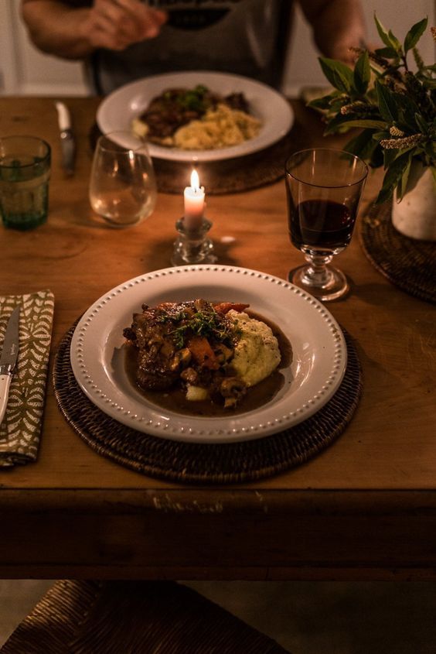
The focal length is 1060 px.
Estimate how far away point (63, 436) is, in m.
0.983
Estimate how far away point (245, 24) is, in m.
1.781
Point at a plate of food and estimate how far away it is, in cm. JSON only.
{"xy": [207, 354], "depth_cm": 101.1}
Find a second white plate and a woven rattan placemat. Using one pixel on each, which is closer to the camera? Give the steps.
Second white plate: at (216, 82), depth ≈ 158.9 cm
Woven rattan placemat: at (206, 454), depth ≈ 95.5 cm
Depths: 95.5 < 158.9
Closer: woven rattan placemat
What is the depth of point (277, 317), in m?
1.107
